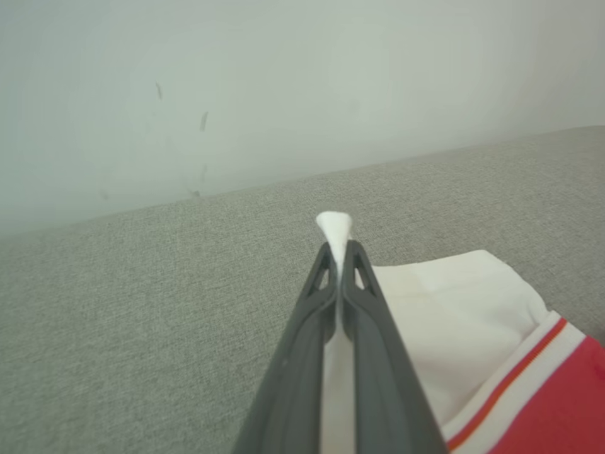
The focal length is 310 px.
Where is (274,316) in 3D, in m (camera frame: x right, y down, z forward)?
(-0.013, 0.044, 0.151)

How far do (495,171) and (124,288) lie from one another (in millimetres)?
298

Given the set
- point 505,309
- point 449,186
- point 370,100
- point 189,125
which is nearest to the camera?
point 505,309

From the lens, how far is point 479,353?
0.461 ft

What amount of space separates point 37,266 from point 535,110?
665 millimetres

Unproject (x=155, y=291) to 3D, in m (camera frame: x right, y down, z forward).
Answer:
(-0.076, 0.033, 0.163)

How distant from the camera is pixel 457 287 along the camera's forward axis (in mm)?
164

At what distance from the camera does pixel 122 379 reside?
13.0cm

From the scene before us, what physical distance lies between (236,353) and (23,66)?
0.273 m

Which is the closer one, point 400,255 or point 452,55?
point 400,255

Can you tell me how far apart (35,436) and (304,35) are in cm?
33.7

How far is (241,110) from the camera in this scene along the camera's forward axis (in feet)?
1.048

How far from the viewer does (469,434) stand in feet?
0.383

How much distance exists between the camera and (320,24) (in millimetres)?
295

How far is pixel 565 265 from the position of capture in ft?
0.571

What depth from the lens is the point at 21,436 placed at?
115 mm

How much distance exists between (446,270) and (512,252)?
0.053 metres

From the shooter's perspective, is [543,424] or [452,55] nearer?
[543,424]

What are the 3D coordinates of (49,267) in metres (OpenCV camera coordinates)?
(-0.140, 0.022, 0.177)

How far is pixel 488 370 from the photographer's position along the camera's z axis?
13.7 cm

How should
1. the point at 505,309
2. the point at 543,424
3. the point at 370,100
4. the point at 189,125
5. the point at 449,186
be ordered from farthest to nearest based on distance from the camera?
1. the point at 370,100
2. the point at 189,125
3. the point at 449,186
4. the point at 505,309
5. the point at 543,424

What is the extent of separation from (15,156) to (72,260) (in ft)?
0.549

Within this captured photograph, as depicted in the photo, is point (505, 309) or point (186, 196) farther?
point (186, 196)
